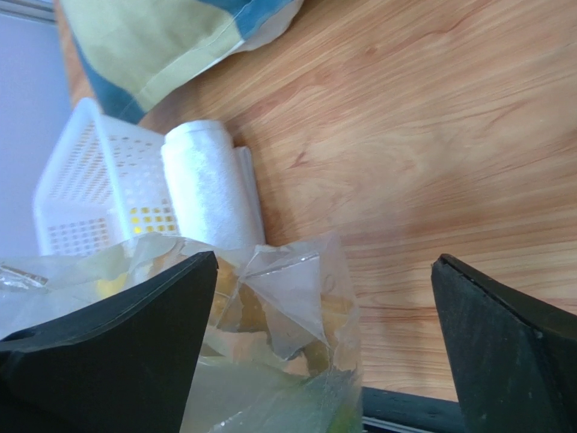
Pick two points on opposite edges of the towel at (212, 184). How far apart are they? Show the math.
True size ≈ 8.4 cm
Edges: (170, 193), (254, 177)
Apparent size = √((254 - 170)² + (193 - 177)²) = 86 px
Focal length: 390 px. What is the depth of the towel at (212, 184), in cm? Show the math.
Depth = focal length · true size / apparent size = 390 · 8.4 / 86 = 38.1 cm
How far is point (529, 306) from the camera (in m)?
0.089
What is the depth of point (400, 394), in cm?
30.9
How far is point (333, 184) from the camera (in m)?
0.328
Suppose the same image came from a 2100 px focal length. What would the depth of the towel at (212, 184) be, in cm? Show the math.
Depth = focal length · true size / apparent size = 2100 · 8.4 / 86 = 205.1 cm
